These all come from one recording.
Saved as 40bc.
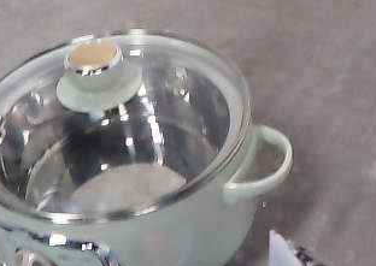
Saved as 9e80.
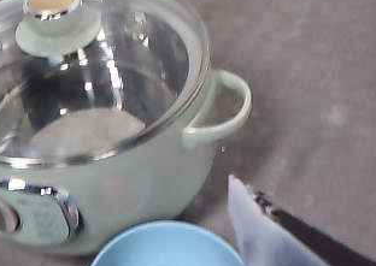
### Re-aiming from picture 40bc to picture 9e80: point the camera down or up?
down

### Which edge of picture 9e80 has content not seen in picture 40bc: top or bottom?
bottom

